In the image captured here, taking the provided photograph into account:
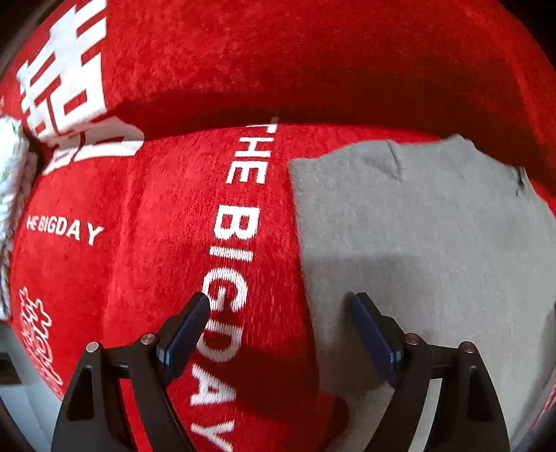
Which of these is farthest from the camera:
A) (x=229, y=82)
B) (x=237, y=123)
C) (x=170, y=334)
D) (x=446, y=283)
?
(x=237, y=123)

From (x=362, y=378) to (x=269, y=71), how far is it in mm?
229

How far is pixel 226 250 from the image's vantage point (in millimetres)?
156

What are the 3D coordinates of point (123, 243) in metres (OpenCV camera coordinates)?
(-0.168, 0.007, 0.187)

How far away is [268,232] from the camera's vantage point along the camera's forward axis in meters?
0.157

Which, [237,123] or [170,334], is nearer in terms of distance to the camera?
[170,334]

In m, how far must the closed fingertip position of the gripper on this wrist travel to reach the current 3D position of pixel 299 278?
0.019

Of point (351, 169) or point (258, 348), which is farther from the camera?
point (351, 169)

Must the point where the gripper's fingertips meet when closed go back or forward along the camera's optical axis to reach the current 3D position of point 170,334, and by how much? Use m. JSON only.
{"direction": "back", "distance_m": 0.056}

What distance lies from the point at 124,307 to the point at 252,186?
0.167 meters

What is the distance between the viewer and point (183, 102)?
0.172 meters

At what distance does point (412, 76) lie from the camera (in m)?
0.113

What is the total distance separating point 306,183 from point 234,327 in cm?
11.1

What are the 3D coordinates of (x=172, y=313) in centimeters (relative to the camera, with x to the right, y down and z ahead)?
(-8.2, 5.9, 14.4)

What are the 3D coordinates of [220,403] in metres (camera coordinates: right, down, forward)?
(-0.042, 0.119, 0.115)

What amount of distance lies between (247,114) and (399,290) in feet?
0.679

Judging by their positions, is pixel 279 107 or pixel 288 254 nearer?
pixel 288 254

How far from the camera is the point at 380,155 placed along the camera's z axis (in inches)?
6.29

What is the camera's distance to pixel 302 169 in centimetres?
15.3

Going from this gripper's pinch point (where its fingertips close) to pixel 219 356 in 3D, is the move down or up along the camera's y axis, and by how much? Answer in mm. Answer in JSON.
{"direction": "down", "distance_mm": 48}

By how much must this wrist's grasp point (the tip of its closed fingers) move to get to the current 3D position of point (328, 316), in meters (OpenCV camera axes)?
(0.029, 0.012, -0.012)

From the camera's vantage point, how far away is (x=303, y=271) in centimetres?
13.3

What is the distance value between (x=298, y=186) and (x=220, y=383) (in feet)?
0.497

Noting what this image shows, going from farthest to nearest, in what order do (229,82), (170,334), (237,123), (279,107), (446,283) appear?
1. (237,123)
2. (279,107)
3. (229,82)
4. (446,283)
5. (170,334)

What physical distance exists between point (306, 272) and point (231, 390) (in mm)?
99

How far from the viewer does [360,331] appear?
0.095 meters

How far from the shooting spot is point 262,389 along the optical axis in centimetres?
11.7
